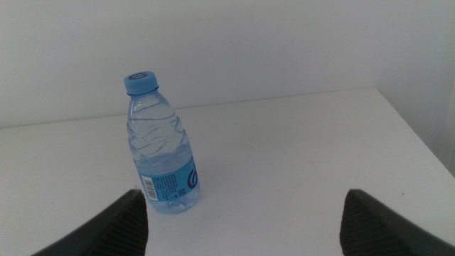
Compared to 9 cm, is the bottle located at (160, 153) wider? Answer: No
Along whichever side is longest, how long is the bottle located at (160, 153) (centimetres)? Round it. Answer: 17 cm
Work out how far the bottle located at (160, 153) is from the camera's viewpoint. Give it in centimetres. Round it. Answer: 34 cm
